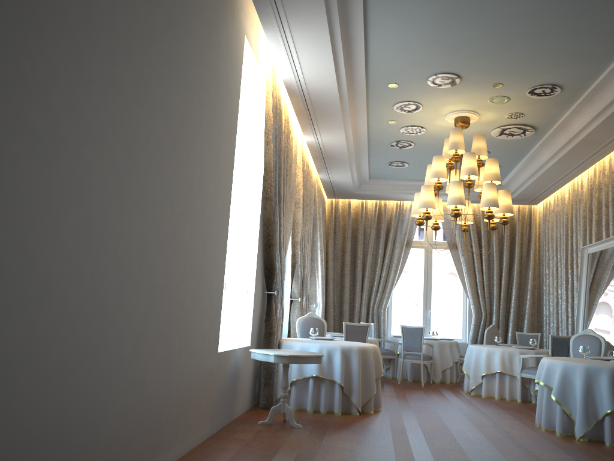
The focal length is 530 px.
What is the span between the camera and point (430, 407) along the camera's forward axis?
7.47m

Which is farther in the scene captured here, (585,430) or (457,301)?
(457,301)

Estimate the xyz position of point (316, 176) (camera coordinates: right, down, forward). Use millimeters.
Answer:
(198, -1146, 11355)

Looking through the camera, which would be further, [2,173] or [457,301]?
[457,301]

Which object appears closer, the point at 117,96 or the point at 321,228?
the point at 117,96

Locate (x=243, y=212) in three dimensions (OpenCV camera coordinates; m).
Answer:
(-0.80, -0.23, 6.74)

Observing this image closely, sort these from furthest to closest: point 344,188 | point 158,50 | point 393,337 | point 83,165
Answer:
point 344,188
point 393,337
point 158,50
point 83,165

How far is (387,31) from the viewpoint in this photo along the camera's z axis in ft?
19.3

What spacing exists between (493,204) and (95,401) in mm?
5837

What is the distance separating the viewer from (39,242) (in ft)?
7.67

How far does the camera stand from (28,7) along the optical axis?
220 cm

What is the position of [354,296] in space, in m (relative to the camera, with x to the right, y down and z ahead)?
(1.14, 1.58, 12.67)

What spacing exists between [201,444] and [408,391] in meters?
5.21

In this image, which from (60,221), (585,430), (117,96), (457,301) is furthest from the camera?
(457,301)

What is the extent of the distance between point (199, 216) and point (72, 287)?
1889 mm

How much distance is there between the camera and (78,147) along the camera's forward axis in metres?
2.61

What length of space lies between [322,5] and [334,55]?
1.04 metres

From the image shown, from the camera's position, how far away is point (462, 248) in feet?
41.0

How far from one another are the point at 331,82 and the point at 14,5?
486 centimetres

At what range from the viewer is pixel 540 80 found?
6808mm

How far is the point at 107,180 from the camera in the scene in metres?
2.89

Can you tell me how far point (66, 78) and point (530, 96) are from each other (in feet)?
21.1

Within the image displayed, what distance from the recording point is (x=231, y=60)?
16.9 feet
